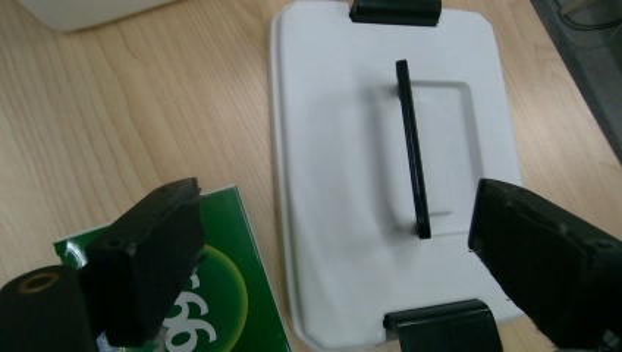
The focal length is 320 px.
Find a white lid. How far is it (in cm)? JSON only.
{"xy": [330, 147], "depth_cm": 20.7}
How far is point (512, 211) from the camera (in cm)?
7.6
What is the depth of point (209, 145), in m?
0.218
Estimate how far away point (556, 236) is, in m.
0.064
